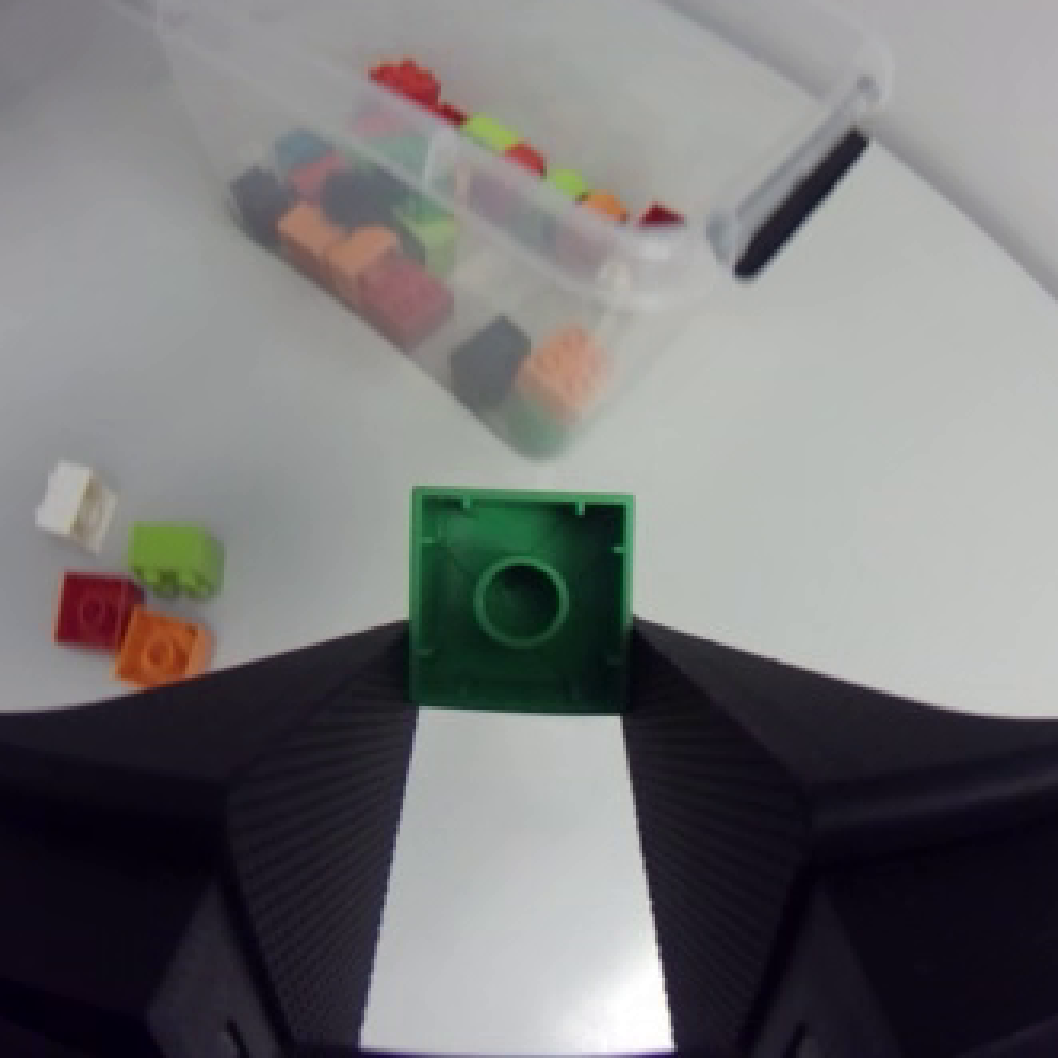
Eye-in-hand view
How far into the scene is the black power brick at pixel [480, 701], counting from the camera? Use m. not in the image
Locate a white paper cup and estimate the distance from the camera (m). not in this picture
Where in the image do you see a dark green brick, and how far from the camera (in m)? [522, 602], 0.100 m
